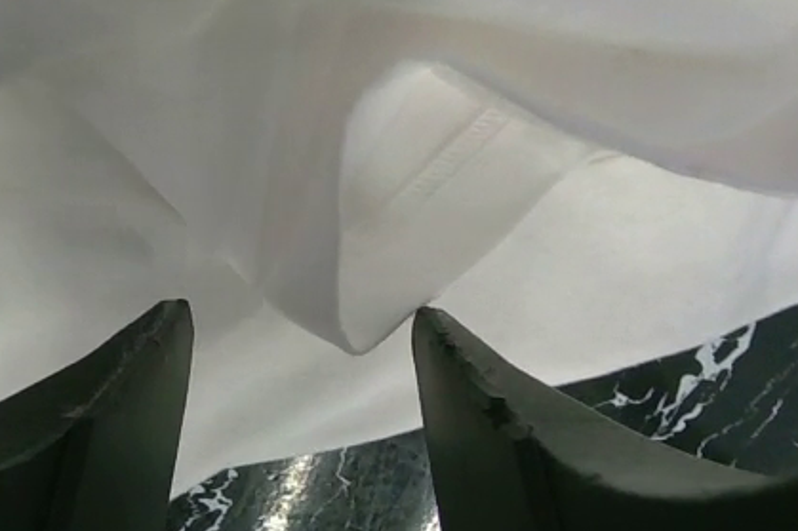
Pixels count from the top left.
| fingertip approach offset of the white cloth at column 315, row 54 | 34 millimetres |
